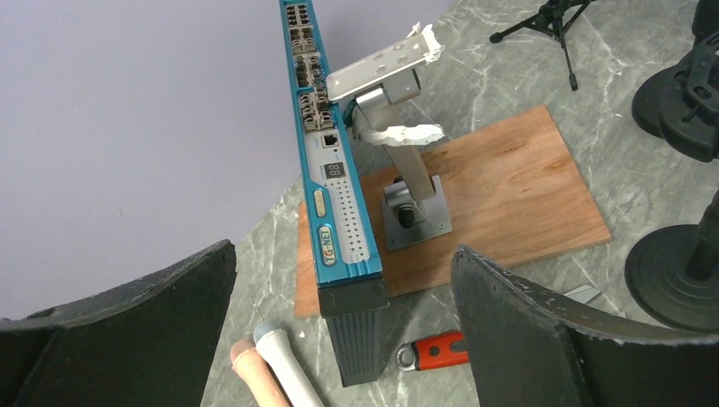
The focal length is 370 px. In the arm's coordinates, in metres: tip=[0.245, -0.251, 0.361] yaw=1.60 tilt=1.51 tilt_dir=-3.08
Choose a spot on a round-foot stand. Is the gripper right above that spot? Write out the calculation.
Round-foot stand: at (677, 298)
Going straight down, the gripper lands at: (504, 382)
Offset right in the picture ≈ 0.177 m
Offset up in the picture ≈ 0.057 m
Picture right, in the arm's axes = (cos(yaw), sin(yaw)) = (cos(1.60), sin(1.60)) = (-0.029, 1.000)
Picture up, in the arm's axes = (-sin(yaw), cos(yaw)) = (-1.000, -0.029)
Move = offset right × picture right + offset up × picture up = 0.177 × (-0.029, 1.000) + 0.057 × (-1.000, -0.029) = (-0.062, 0.175) m
Goal = tip + move = (0.245, -0.251) + (-0.062, 0.175) = (0.183, -0.076) m
Length of the move = √((-0.062)² + 0.175²) = 0.186 m
Lined up (within 0.02 m)? 0.186 ≥ 0.02, so no
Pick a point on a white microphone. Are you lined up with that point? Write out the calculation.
White microphone: at (270, 335)
Going straight down, the gripper lands at: (504, 382)
Offset right in the picture ≈ -0.306 m
Offset up in the picture ≈ 0.079 m
Picture right, in the arm's axes = (cos(yaw), sin(yaw)) = (cos(1.60), sin(1.60)) = (-0.029, 1.000)
Picture up, in the arm's axes = (-sin(yaw), cos(yaw)) = (-1.000, -0.029)
Move = offset right × picture right + offset up × picture up = -0.306 × (-0.029, 1.000) + 0.079 × (-1.000, -0.029) = (-0.070, -0.308) m
Goal = tip + move = (0.245, -0.251) + (-0.070, -0.308) = (0.175, -0.559) m
Length of the move = √((-0.070)² + (-0.308)²) = 0.316 m
Lined up (within 0.02 m)? 0.316 ≥ 0.02, so no
